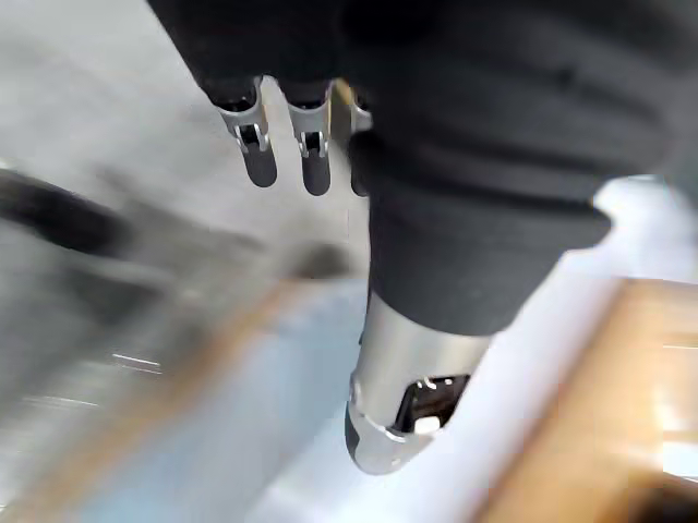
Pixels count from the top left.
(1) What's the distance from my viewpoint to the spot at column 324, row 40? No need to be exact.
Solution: Approx. 7 cm.
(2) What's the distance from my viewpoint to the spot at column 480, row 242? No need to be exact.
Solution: Approx. 6 cm.
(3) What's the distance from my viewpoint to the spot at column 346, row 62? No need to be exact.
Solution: Approx. 6 cm.
